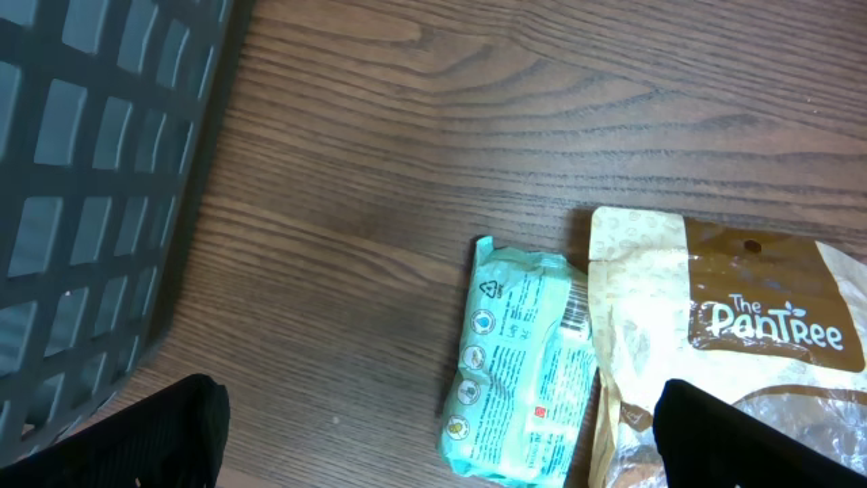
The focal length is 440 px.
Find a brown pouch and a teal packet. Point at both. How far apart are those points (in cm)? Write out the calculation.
Brown pouch: pixel (729, 305), depth ≈ 19.7 cm
Teal packet: pixel (519, 395), depth ≈ 22.6 cm
Offset in the image plane ≈ 10.3 cm
Depth offset = 22.6 − 19.7 = 2.9 cm
Straight-line distance = √(offset in the image plane² + depth offset²) = √(10.3² + 2.9²) = 10.7 cm
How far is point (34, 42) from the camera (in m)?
0.116
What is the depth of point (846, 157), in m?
0.232
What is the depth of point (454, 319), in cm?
25.4
